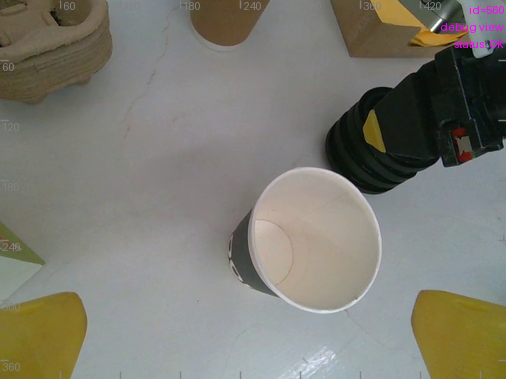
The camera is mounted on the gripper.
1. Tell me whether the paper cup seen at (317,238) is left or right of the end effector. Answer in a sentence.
That's right.
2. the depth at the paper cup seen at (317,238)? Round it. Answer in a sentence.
That's 26 centimeters.
